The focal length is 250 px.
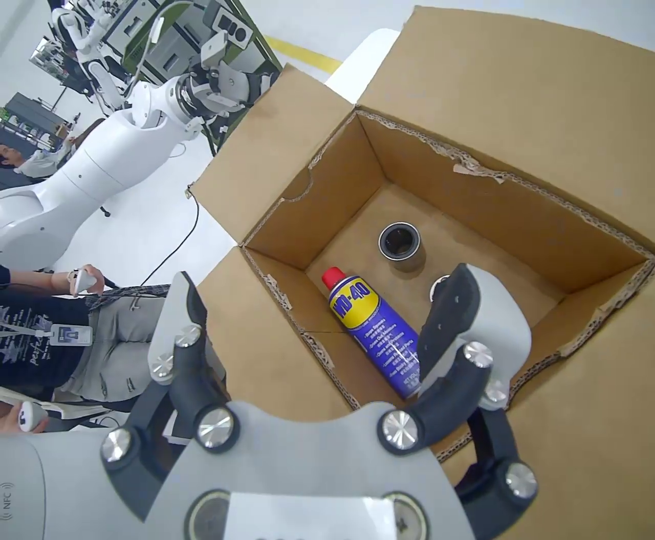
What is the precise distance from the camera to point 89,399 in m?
0.670

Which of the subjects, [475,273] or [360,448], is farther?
[475,273]

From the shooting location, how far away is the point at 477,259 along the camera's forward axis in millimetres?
318

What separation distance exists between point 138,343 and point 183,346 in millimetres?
904

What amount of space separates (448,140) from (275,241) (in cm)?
24.8

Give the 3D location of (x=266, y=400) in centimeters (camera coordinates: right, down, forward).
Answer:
(-5.3, 13.6, 23.4)

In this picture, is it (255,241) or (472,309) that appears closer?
(472,309)

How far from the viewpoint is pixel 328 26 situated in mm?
1619

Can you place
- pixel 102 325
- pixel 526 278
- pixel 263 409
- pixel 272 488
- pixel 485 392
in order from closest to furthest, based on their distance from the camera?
pixel 272 488 < pixel 485 392 < pixel 263 409 < pixel 526 278 < pixel 102 325

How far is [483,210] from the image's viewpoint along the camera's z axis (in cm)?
26.0

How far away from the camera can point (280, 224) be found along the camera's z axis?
1.133 ft

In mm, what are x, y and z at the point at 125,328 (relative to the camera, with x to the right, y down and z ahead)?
(-622, 213, 748)

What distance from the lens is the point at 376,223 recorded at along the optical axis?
405 millimetres

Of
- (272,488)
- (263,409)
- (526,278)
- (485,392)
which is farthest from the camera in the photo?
(526,278)

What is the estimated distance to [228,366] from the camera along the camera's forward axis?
0.263 m

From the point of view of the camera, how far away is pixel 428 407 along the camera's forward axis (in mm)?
61

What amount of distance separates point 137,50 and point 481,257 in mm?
1685

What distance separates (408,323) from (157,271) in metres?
1.897

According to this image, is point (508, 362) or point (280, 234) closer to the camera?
point (508, 362)

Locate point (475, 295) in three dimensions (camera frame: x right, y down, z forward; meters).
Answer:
(0.051, 0.011, 0.078)

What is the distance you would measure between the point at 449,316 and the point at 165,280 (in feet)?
6.321

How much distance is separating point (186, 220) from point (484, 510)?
200.0 centimetres

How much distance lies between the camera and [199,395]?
0.066 metres
